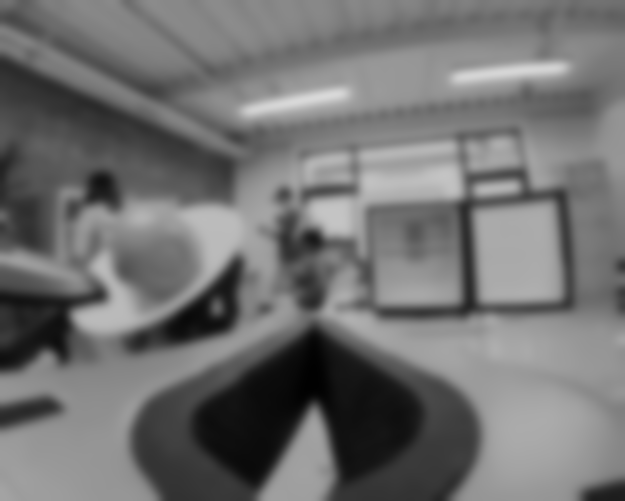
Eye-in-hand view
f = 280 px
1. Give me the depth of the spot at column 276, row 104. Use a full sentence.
In camera coordinates, the spot at column 276, row 104 has a depth of 8.7 ft.
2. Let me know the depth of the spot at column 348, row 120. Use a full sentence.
The spot at column 348, row 120 sits 13.2 ft from the camera.
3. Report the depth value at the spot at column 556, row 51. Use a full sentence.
Seen from the camera, the spot at column 556, row 51 lies at a depth of 6.3 ft.
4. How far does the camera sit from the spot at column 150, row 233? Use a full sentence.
The camera's distance to the spot at column 150, row 233 comes out to 0.4 ft.
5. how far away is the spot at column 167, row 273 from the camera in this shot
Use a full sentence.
The distance from the camera to the spot at column 167, row 273 is 0.5 ft.
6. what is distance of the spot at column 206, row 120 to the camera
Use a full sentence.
Seen from the camera, the spot at column 206, row 120 lies at a depth of 12.5 ft.
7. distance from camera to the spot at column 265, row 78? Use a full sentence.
In camera coordinates, the spot at column 265, row 78 has a depth of 7.9 ft.
